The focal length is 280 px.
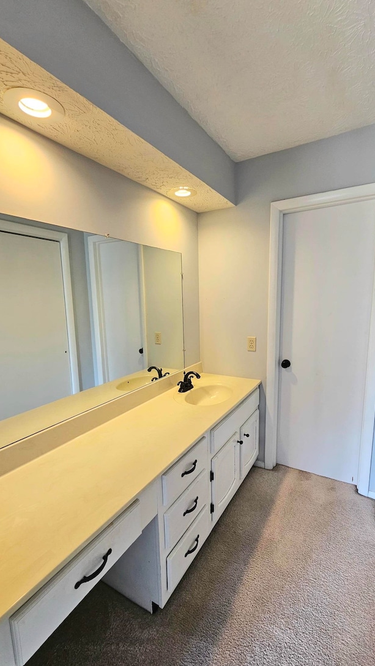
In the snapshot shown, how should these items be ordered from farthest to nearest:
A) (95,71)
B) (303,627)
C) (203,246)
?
(203,246) → (303,627) → (95,71)

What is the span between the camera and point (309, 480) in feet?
6.99

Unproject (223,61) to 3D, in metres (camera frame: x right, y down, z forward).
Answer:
(0.16, -1.17, 1.21)

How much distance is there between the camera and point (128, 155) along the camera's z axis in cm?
131

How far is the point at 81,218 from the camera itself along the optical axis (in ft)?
4.36

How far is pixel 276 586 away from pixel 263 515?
18.0 inches

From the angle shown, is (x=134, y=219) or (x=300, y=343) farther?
(x=300, y=343)

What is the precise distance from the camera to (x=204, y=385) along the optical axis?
209 cm

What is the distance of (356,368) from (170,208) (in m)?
1.74

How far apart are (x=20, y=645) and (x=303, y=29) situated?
2.12 m

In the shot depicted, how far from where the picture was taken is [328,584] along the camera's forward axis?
1365mm

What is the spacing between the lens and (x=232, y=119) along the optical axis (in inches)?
62.4

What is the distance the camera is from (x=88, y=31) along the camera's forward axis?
0.95m

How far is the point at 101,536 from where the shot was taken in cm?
83

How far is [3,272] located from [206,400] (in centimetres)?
151

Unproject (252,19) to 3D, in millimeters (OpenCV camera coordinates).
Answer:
(240, -1151, 1032)

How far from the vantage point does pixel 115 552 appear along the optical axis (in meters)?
0.88

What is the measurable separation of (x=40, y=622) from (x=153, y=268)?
5.52ft

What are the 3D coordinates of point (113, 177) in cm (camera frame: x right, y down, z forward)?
(-40, -83, 148)

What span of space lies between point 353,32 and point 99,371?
1.81 meters

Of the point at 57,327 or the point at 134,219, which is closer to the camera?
the point at 57,327

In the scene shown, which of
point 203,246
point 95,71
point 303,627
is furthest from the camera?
point 203,246

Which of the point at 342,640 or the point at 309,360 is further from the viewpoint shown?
the point at 309,360
